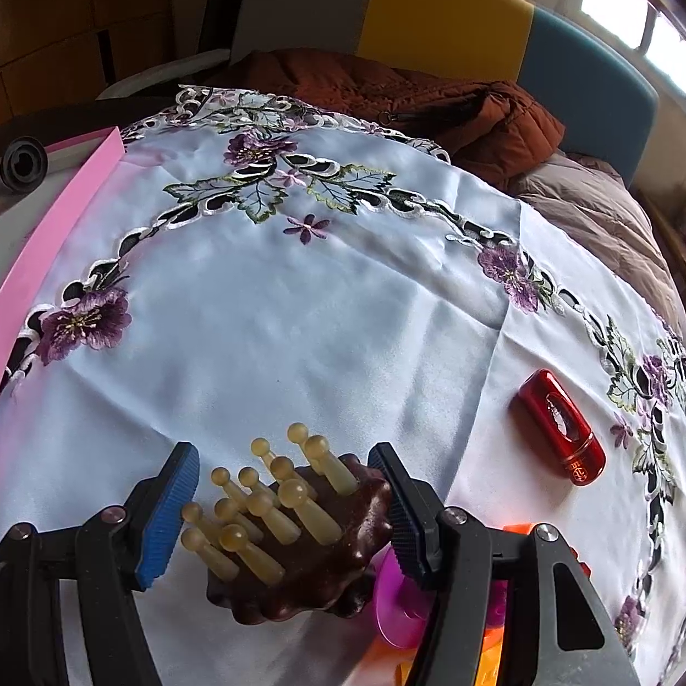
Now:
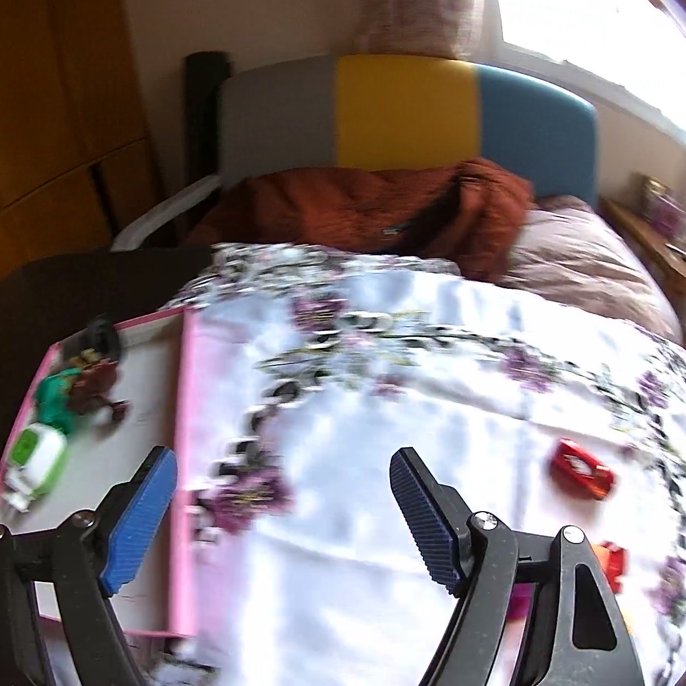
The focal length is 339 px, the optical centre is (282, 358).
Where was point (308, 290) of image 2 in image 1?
[261, 131]
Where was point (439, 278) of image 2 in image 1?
[424, 155]
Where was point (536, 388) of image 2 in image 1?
[519, 300]
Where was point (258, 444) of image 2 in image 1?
[117, 264]
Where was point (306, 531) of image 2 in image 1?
[124, 379]
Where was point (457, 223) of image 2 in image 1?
[468, 126]
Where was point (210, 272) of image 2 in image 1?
[167, 111]
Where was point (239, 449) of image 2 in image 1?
[99, 269]
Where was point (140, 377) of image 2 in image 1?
[47, 197]
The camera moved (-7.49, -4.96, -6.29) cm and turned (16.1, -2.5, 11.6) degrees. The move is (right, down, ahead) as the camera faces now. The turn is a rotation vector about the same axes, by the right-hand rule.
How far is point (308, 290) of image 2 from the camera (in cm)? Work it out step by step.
In image 1: (261, 131)
Lens distortion: too large to triangulate
Estimated depth ≈ 39.3 cm
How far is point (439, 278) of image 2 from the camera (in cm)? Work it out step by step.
In image 1: (424, 155)
Lens distortion: too large to triangulate
Estimated depth ≈ 38.7 cm
